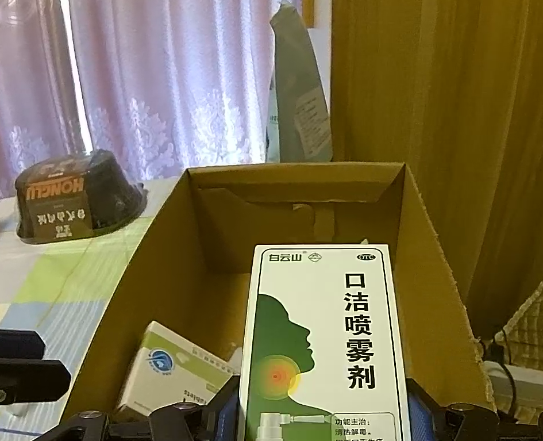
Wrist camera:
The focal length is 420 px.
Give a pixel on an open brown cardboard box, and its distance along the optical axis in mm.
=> (426, 233), 302 mm
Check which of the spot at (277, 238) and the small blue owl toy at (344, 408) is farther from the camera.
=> No small blue owl toy visible.
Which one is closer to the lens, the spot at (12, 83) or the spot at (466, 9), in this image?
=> The spot at (466, 9).
